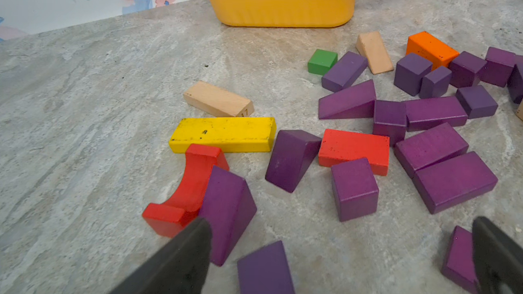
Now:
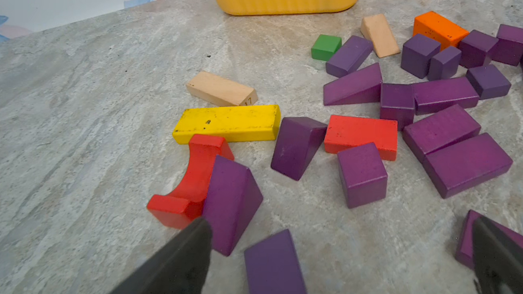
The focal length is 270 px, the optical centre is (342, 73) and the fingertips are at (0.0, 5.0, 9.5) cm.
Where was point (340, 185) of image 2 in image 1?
[333, 198]
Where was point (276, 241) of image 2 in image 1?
[269, 251]
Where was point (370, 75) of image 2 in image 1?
[364, 91]
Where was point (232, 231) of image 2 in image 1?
[226, 241]
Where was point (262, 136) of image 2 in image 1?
[257, 148]
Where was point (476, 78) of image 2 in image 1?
[465, 98]
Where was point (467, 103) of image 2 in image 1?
[456, 122]
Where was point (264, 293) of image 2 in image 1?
out of view
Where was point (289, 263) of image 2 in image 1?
[282, 273]
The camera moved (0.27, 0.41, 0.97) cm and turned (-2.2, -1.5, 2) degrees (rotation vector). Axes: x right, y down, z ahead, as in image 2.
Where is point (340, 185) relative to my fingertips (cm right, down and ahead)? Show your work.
In image 1: (333, 198)
Lens distortion: small
Corrected for the turn = (333, 198) rotated by (2.2, 1.5, -2) degrees = (344, 186)
Shift in x = 344 - 340 = 4 px, too small to triangulate
Depth by eye ≈ 21.1 cm
Right of the camera ≈ -0.1 cm
Down from the camera ≈ 8.1 cm
From the fingertips = (right, down, depth) - fingertips = (-0.1, 8.1, 21.1) - (0.0, 5.0, 9.5) = (-0.1, 3.1, 11.6) cm
Between the fingers? no
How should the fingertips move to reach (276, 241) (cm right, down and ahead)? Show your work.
In image 1: (269, 251)
Lens distortion: small
Corrected for the turn = (269, 251) rotated by (2.2, 1.5, -2) degrees = (284, 238)
Shift in x = 284 - 276 = 8 px, too small to triangulate
Depth by eye ≈ 16.9 cm
Right of the camera ≈ -4.1 cm
Down from the camera ≈ 9.8 cm
From the fingertips = (right, down, depth) - fingertips = (-4.1, 9.8, 16.9) - (0.0, 5.0, 9.5) = (-4.1, 4.8, 7.4) cm
Between the fingers? no
